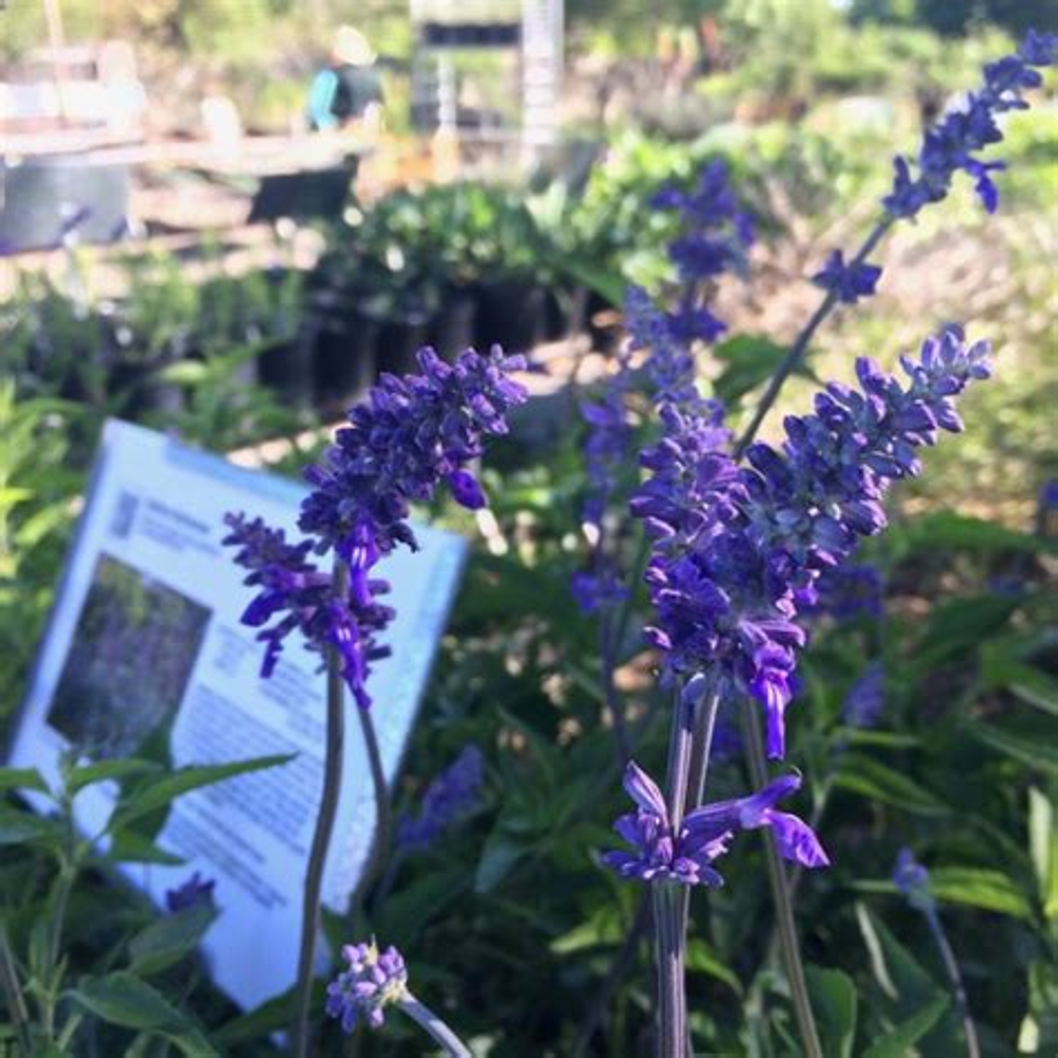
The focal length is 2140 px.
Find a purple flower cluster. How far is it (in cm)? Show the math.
Pixel: (784, 518)
Endpoints: (668, 675), (954, 331)
Apparent span = sqrt((954 - 668)^2 + (675 - 331)^2) = 447 px
Physical span: about 11.1 cm
Distance from the camera = focal length * physical span / apparent span = 2140 * 11.1 / 447 = 53.1 cm
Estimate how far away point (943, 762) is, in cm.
102.2
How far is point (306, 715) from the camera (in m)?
0.809
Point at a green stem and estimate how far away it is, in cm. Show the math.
Pixel: (804, 340)
Endpoints: (735, 456), (887, 215)
Apparent span = sqrt((887 - 735)^2 + (456 - 215)^2) = 285 px
Physical span: about 10.7 cm
Distance from the camera = focal length * physical span / apparent span = 2140 * 10.7 / 285 = 80.3 cm
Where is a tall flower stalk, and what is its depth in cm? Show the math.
Pixel: (360, 536)
Endpoints: (300, 1052), (427, 349)
Apparent span = sqrt((427 - 300)^2 + (1052 - 349)^2) = 714 px
Physical span: about 19.6 cm
Distance from the camera = focal length * physical span / apparent span = 2140 * 19.6 / 714 = 58.7 cm
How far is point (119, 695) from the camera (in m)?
0.919
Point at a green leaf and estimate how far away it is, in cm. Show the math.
Pixel: (181, 786)
Endpoints: (108, 824), (291, 755)
Apparent span = sqrt((291 - 108)^2 + (824 - 755)^2) = 196 px
Physical span: about 6.7 cm
Distance from the camera = focal length * physical span / apparent span = 2140 * 6.7 / 196 = 73.2 cm
